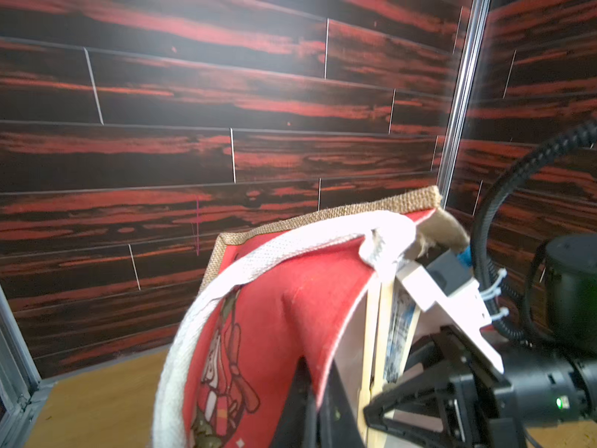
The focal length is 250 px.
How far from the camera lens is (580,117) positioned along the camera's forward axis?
555 millimetres

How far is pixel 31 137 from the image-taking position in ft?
1.461

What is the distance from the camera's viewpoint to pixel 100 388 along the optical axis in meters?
0.543

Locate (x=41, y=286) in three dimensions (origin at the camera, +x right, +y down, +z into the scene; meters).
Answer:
(-0.498, 0.114, 0.518)

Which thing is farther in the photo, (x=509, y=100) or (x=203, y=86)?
(x=509, y=100)

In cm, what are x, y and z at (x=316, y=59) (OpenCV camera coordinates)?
(4.3, -35.4, 58.1)

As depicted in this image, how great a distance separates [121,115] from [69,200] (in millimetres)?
177

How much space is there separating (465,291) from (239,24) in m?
0.578

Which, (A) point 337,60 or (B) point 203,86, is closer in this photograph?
(B) point 203,86

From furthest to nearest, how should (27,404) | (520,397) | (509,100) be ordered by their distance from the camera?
(509,100), (27,404), (520,397)

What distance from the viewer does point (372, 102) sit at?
2.206 ft

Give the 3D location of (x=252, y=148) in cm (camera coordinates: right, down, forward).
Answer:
(-10.3, -16.2, 58.8)

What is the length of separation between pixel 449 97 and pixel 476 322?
833 millimetres

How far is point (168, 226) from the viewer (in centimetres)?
56.9

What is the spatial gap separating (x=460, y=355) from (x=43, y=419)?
0.720 metres

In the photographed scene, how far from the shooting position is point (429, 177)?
2.781ft

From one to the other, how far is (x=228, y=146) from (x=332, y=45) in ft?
1.069

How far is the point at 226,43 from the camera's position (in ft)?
1.657

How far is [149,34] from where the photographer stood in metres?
0.458

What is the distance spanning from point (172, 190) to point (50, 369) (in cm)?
45.1

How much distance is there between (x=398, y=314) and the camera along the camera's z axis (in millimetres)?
176

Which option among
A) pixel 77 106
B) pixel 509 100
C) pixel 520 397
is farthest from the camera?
pixel 509 100

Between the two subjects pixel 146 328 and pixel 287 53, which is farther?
pixel 146 328
